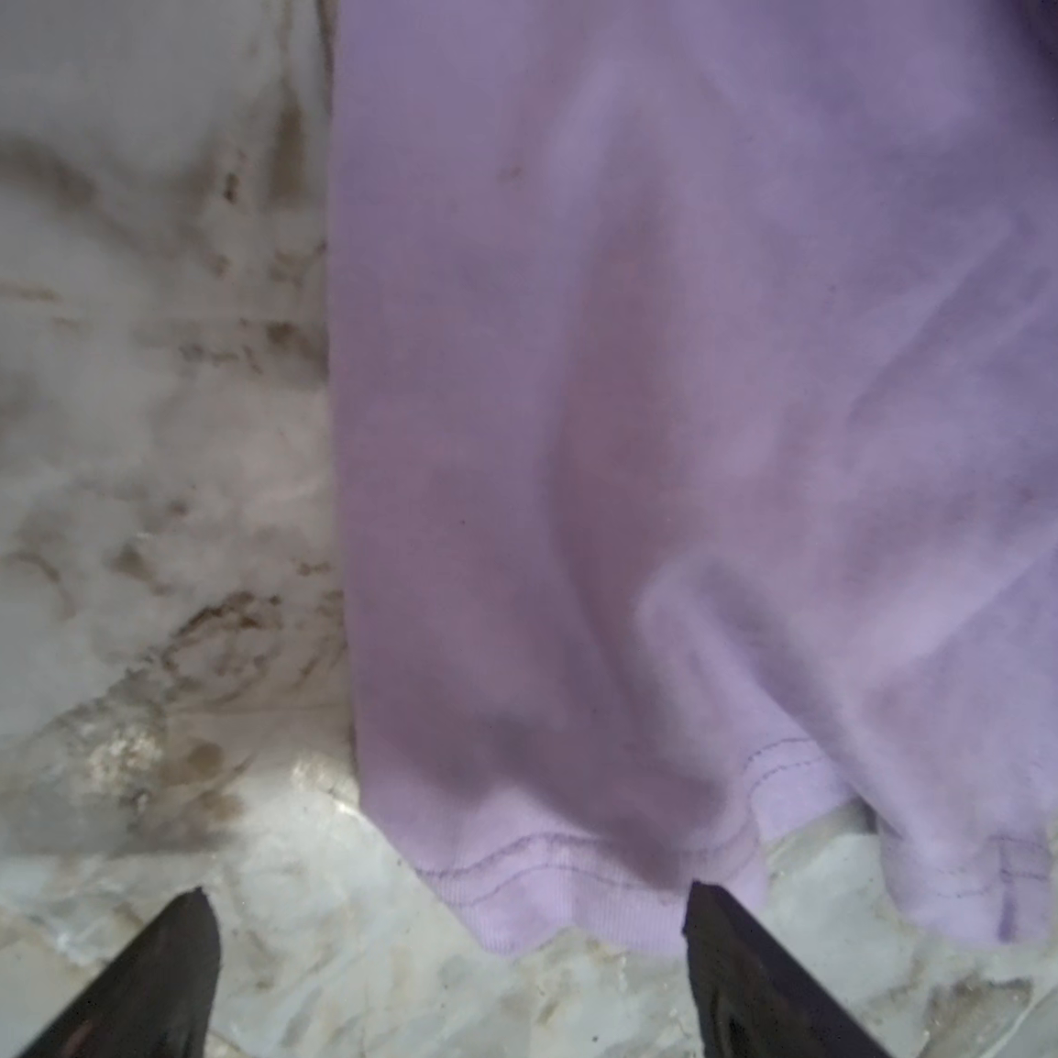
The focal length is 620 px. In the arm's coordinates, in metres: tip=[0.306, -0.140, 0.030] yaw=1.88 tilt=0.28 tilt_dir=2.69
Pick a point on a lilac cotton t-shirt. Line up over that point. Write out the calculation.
Lilac cotton t-shirt: pixel (842, 490)
Where the gripper would land: (430, 855)
Error right in the picture ≈ 0.070 m
Error up in the picture ≈ 0.059 m
Picture right, in the arm's axes = (cos(yaw), sin(yaw)) = (cos(1.88), sin(1.88)) = (-0.304, 0.953)
Picture up, in the arm's axes = (-sin(yaw), cos(yaw)) = (-0.953, -0.304)
Move = error right × picture right + error up × picture up = 0.070 × (-0.304, 0.953) + 0.059 × (-0.953, -0.304) = (-0.078, 0.049) m
New position = tip + move = (0.306, -0.140) + (-0.078, 0.049) = (0.228, -0.091) m
Distance to move = √((-0.078)² + 0.049²) = 0.092 m
Lined up to begin with (within 0.02 m)? 0.092 ≥ 0.02, so no
